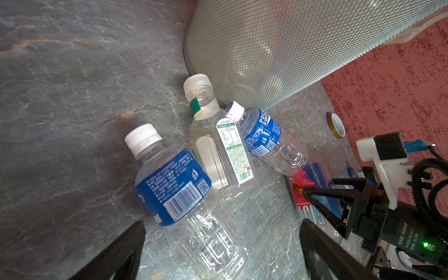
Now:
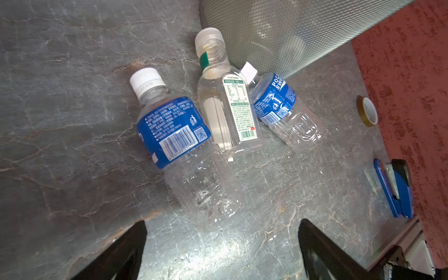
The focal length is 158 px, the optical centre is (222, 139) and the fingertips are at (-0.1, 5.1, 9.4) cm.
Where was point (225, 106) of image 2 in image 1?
[220, 149]
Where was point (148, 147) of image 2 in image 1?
[150, 208]
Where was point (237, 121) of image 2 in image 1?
[234, 164]
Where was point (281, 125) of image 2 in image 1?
[270, 156]
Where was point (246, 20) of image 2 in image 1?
[230, 66]
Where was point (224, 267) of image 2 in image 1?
out of view
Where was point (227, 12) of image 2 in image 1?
[212, 58]
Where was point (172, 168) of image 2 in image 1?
[177, 226]
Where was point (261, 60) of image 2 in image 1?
[246, 98]
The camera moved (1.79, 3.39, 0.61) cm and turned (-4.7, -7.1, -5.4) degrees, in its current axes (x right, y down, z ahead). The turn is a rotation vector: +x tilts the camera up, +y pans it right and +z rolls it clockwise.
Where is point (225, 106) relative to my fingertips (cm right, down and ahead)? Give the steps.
Same point in image 1: (220, 149)
Lens distortion: small, but non-square pixels can throw off triangulation
Estimated depth ≈ 17.9 cm
Right of the camera ≈ 0.3 cm
Down from the camera ≈ -3.5 cm
From the fingertips = (right, down, depth) - fingertips = (0.3, -3.5, 17.9) - (-0.1, 5.1, 9.4) = (0.4, -8.6, 8.5) cm
Between the fingers? no
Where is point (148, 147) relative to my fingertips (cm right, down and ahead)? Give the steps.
Same point in image 1: (150, 208)
Lens distortion: small, but non-square pixels can throw off triangulation
Estimated depth ≈ 14.8 cm
Right of the camera = (x - centre x) · depth / focal length = (148 - 222) · 14.8 / 158 = -6.9 cm
Down from the camera = (y - centre y) · depth / focal length = (147 - 139) · 14.8 / 158 = 0.7 cm
From the fingertips = (right, down, depth) - fingertips = (-6.9, 0.7, 14.8) - (-0.1, 5.1, 9.4) = (-6.8, -4.4, 5.4) cm
Between the fingers? no
